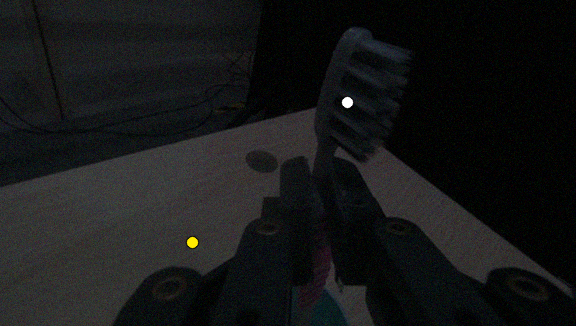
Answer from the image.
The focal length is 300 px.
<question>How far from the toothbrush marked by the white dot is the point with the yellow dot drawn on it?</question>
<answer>27.8 centimeters</answer>
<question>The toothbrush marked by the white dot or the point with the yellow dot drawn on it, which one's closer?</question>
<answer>the toothbrush marked by the white dot</answer>
